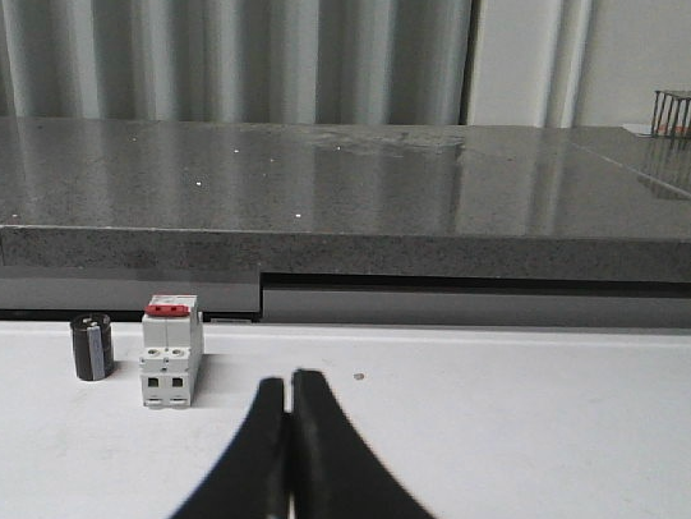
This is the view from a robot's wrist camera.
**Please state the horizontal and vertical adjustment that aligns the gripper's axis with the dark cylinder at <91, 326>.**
15 centimetres left, then 15 centimetres down.

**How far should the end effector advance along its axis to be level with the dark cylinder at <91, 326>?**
Approx. 33 centimetres.

